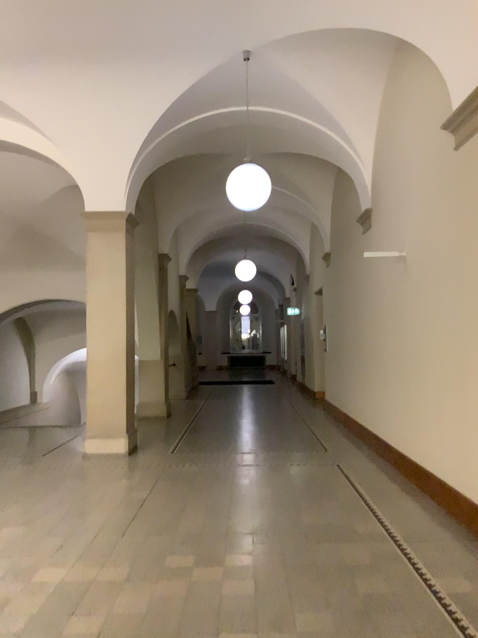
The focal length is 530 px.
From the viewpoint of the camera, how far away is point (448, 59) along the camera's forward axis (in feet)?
13.5

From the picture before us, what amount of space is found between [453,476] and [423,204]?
252cm

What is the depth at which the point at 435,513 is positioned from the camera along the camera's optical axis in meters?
4.47

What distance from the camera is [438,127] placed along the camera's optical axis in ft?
15.2

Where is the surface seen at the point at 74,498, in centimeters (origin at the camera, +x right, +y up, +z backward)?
(-149, -170, -482)

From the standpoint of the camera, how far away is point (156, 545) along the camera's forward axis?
3.79 m

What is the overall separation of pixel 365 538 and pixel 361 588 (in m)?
0.78

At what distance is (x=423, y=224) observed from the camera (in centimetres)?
498

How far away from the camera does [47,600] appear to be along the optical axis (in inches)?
119

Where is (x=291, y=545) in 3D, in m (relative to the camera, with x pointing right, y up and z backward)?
(0.38, -1.67, -3.78)

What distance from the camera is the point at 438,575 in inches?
130

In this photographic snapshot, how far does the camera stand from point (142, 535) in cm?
398

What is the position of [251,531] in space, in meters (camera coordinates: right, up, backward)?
(0.10, -1.68, -4.06)

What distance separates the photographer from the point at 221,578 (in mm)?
3297
